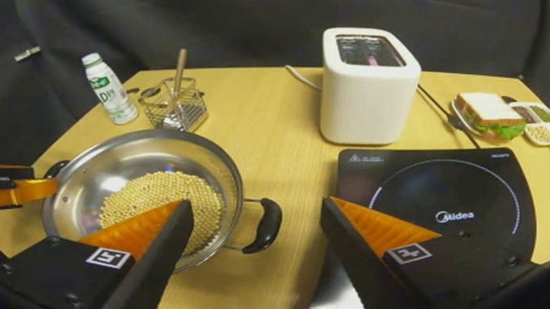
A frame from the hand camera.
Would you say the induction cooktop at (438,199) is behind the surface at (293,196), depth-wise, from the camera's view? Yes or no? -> No.
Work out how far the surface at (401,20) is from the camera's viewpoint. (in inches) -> Depth: 18.6 in.
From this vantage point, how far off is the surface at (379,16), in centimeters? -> Around 47.9 cm.
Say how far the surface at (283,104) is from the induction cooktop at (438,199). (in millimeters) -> About 337 mm apart.
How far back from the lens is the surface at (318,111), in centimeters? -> 43.3 cm.
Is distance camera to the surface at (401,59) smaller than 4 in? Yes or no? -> No.
